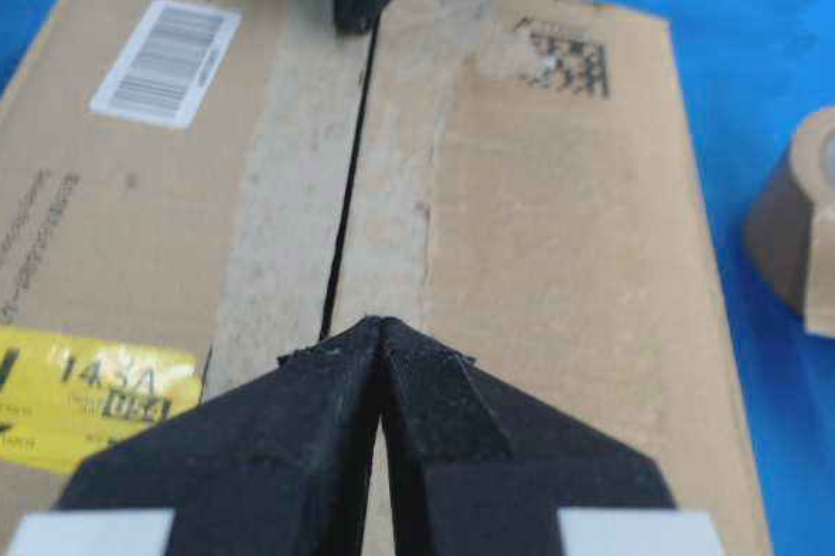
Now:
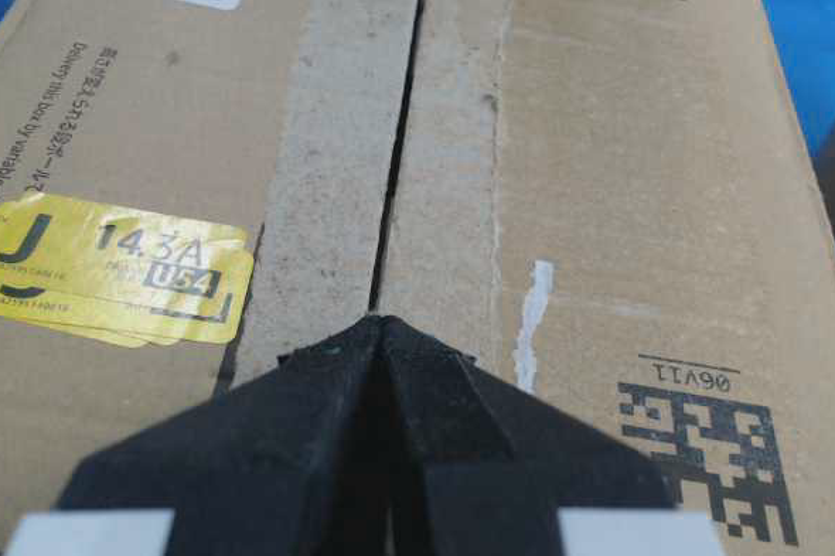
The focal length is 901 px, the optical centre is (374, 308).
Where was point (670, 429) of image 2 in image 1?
hidden
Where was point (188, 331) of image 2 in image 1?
hidden
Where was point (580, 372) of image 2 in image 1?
hidden
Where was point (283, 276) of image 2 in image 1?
hidden
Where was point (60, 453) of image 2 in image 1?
out of view
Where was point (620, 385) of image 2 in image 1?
hidden
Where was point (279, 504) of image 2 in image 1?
on the gripper
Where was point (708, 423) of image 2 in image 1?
hidden
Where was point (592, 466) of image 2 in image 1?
on the gripper
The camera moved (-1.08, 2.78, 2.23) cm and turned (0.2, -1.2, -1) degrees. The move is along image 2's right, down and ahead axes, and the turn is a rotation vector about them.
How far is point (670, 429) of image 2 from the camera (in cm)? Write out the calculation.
In image 1: hidden, so can't triangulate
Depth by eye ≈ 16.7 cm
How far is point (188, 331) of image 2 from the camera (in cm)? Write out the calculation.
In image 1: hidden, so can't triangulate
Depth by eye ≈ 16.5 cm
